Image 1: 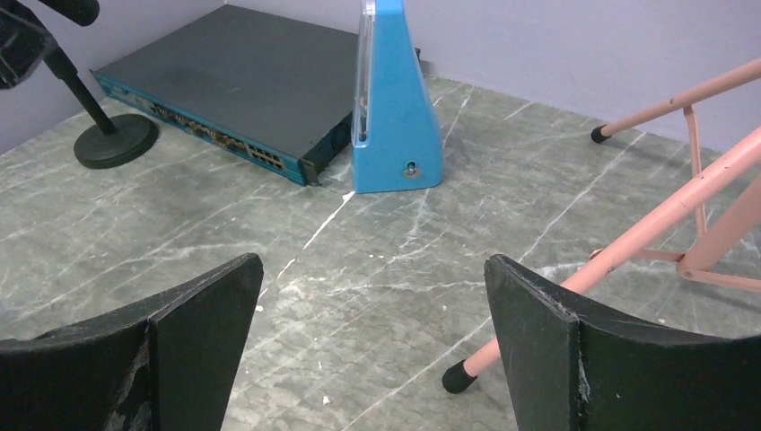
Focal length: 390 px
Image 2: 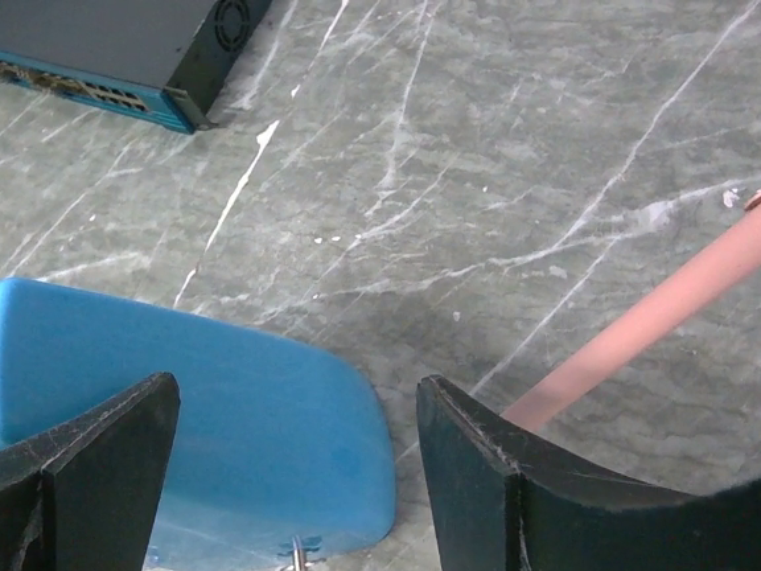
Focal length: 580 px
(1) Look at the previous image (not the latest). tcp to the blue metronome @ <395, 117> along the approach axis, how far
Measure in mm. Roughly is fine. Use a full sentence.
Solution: Projected onto the approach axis, the distance from the fingertips to the blue metronome @ <395, 117> comes to 251 mm.
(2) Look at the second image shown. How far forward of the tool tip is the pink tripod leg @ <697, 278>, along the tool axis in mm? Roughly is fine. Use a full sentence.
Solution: Measured along the approach axis, the fingertips are short of the pink tripod leg @ <697, 278> by 33 mm.
